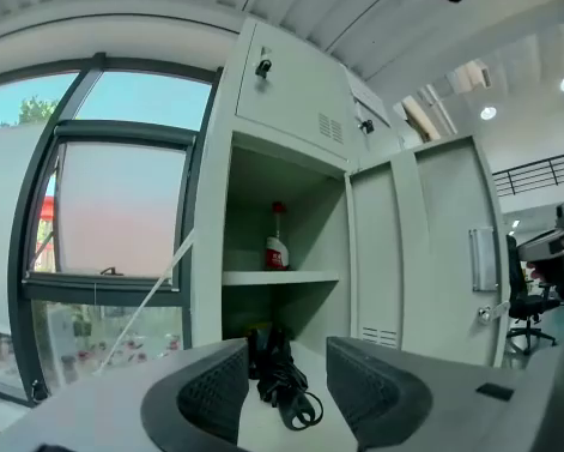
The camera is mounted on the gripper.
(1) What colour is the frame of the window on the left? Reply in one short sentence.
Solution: The window frame is dark grey.
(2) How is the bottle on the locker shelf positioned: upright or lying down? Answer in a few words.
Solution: Standing upright
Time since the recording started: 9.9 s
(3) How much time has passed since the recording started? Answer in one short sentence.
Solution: 9.9 seconds have passed since the recording started.
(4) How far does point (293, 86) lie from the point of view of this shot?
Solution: 38 cm
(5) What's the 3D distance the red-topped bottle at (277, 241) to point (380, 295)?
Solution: 35 cm
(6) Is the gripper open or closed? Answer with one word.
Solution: Open
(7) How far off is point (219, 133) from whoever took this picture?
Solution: 27 cm
